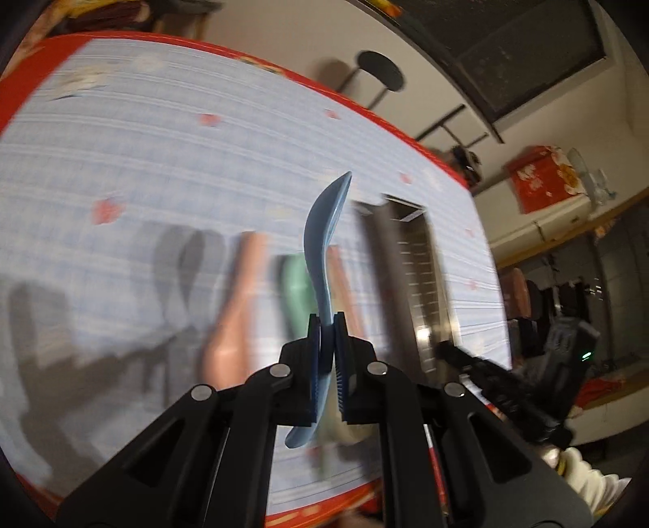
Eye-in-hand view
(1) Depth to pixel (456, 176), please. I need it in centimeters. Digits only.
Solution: 67.3
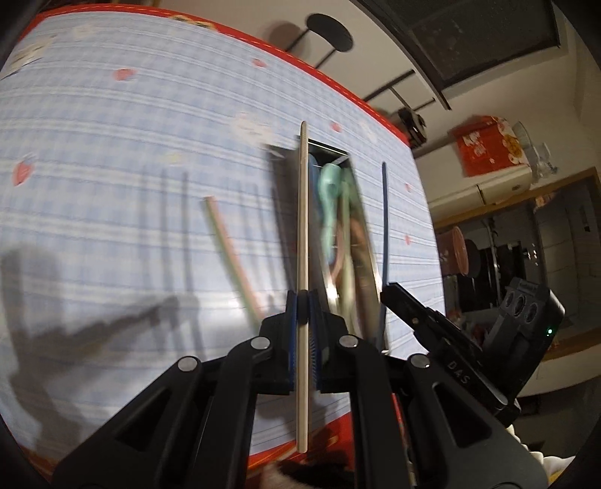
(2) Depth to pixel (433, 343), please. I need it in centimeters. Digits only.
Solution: 13.2
